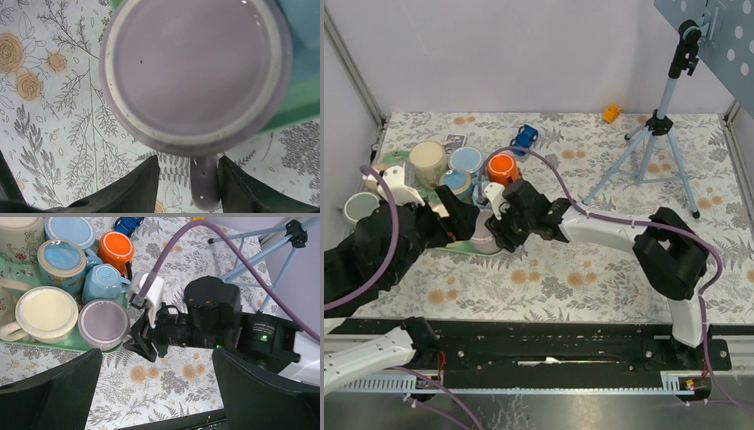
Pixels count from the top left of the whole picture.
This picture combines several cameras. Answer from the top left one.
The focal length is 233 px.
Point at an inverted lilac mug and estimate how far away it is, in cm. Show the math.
Location: (195, 69)
Edge pixels: (109, 104), (278, 104)
Size in the image = 278 − 109 = 169 px
Real size ≈ 8.8 cm
Distance = focal length × real size ÷ size in the image = 233 × 8.8 ÷ 169 = 12.1 cm
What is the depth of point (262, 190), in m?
0.088
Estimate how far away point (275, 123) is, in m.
0.190
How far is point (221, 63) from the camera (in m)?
0.116
